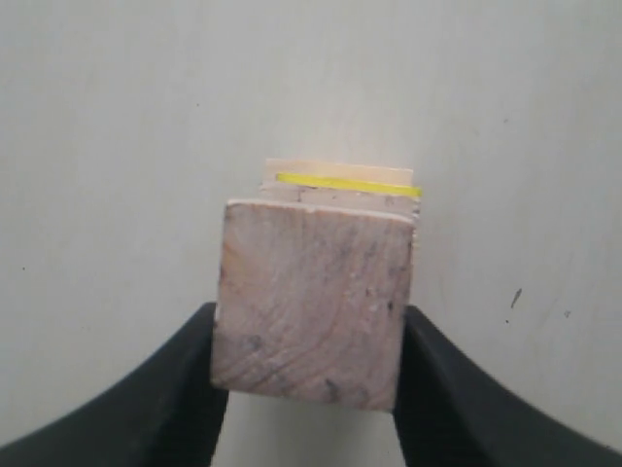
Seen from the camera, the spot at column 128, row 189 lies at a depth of three hundred fifty-seven millimetres.
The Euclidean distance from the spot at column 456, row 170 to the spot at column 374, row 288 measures two hundred forty-five millimetres.
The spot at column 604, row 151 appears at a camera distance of three hundred nine millimetres.
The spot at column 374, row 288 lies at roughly ninety-seven millimetres from the camera.
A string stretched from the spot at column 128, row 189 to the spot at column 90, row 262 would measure sixty-two millimetres.
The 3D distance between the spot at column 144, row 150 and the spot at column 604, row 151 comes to three hundred fourteen millimetres.
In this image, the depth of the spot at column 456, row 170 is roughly three hundred twenty-two millimetres.
